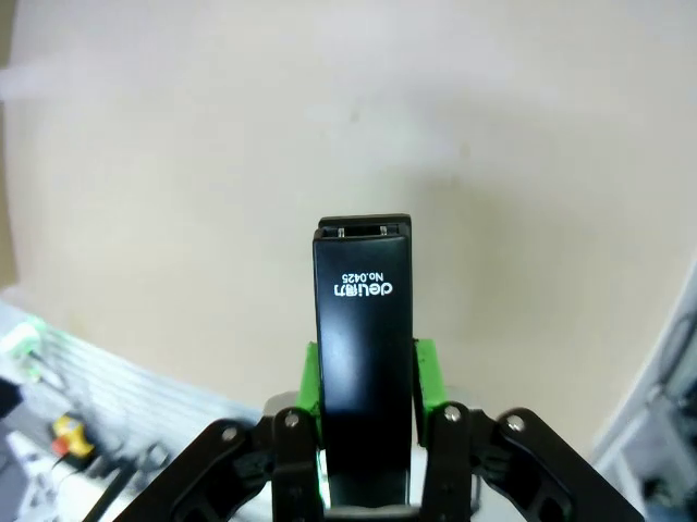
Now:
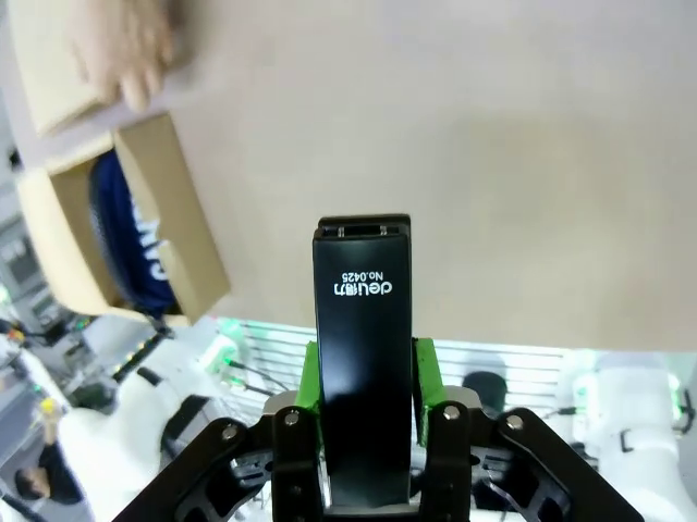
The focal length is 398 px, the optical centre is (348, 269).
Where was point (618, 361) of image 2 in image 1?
hidden
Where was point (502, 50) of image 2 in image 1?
[251, 107]
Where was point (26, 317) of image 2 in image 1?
out of view
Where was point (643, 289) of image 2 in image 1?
hidden
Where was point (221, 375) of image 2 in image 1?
[21, 361]
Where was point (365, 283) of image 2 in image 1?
moved
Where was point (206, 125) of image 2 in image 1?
[22, 123]
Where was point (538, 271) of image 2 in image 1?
[258, 337]
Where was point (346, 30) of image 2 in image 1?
[131, 63]
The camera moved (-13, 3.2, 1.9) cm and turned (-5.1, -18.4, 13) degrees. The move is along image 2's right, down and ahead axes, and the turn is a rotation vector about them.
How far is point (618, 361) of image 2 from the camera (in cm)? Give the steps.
Match in image 1: hidden, so can't triangulate
Depth by eye ≈ 46.9 cm
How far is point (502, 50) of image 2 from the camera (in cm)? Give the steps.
Match in image 1: (251, 107)
Lens distortion: too large to triangulate
Depth by eye ≈ 25.6 cm
